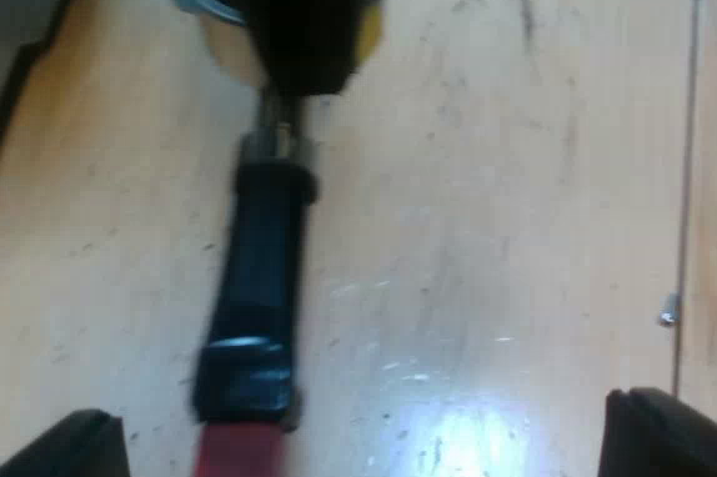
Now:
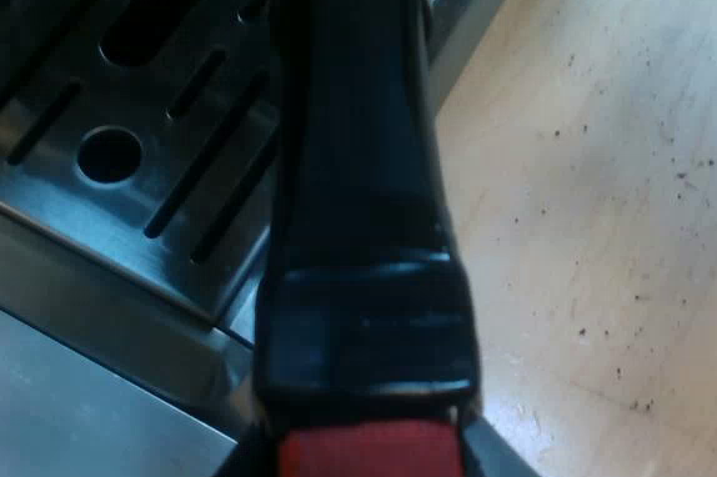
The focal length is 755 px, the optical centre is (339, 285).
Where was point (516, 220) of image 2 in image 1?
[59, 344]
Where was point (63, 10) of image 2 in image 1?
out of view
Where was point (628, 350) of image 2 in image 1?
[180, 435]
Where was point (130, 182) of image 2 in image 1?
out of view
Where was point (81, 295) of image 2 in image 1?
out of view
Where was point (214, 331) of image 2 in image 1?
out of view
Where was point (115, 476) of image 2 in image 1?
out of view
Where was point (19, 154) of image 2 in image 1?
out of view
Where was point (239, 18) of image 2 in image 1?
out of view
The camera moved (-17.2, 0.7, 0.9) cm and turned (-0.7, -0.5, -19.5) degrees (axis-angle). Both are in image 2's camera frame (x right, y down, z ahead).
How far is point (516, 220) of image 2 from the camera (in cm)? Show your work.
Match in image 1: (59, 344)
Lens distortion: small
Corrected for the turn = (59, 344) rotated by (0.7, 0.5, 19.5) degrees = (64, 239)
Disparity in x = 64 - 516 = -452 px
Pixels from centre = 64 - 339 = -275 px
Depth = (focal length · move right - pixels from centre · move ahead) / disparity = (755 · (-17.2) - (-275) · 0.9) / (-452) = (-12986 - (-247.5)) / (-452) = -12738.5 / (-452) = 28.2 cm
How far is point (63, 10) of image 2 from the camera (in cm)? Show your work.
Match in image 1: out of view, so can't triangulate
Depth by eye ≈ 23.9 cm
